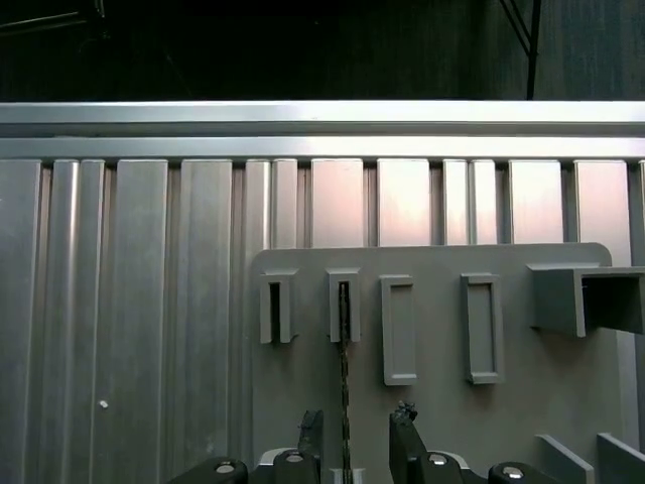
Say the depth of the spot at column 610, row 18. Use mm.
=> Roughly 1063 mm.
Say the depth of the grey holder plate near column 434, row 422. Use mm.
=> Roughly 224 mm.
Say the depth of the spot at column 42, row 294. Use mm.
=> Roughly 234 mm.
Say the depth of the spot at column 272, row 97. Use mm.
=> Roughly 1048 mm.
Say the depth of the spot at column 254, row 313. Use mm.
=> Roughly 231 mm.
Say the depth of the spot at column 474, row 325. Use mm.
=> Roughly 219 mm.
